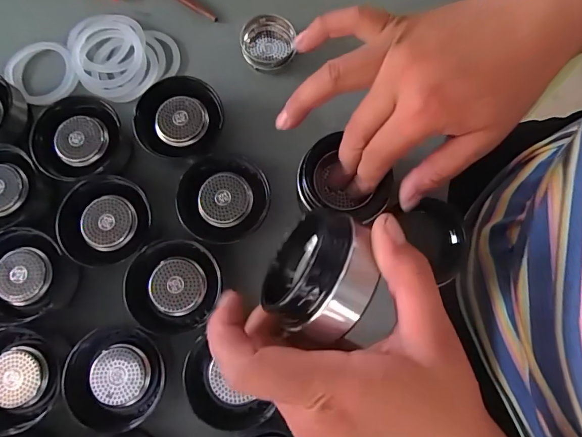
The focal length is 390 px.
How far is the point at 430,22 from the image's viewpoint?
0.22 m

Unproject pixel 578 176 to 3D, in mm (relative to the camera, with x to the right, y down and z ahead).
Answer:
(167, -24, 229)

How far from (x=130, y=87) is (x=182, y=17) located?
80mm

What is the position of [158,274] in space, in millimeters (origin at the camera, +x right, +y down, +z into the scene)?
(-95, 40, 280)

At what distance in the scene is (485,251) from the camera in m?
0.33

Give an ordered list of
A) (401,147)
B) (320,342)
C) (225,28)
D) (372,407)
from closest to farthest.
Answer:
(372,407) < (320,342) < (401,147) < (225,28)

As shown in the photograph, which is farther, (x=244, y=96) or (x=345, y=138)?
(x=244, y=96)

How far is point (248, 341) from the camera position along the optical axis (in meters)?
0.18

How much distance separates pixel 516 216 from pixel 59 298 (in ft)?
1.20

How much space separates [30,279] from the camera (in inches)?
11.18

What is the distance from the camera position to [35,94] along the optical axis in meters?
0.34

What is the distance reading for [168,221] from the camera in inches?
12.29

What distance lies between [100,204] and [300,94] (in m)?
0.17

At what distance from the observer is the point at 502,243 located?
32.3 cm

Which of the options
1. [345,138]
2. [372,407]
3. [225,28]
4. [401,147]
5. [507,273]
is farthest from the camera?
[225,28]

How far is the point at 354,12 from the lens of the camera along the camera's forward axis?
235mm

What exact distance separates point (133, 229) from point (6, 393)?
0.439ft

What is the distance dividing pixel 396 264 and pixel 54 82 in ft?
1.09

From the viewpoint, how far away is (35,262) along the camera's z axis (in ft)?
0.94

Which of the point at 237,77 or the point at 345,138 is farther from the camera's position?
the point at 237,77

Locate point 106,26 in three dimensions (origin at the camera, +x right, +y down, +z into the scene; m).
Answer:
(-0.158, -0.165, 0.337)

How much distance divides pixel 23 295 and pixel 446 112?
30.6 cm

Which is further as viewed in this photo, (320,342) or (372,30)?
(372,30)
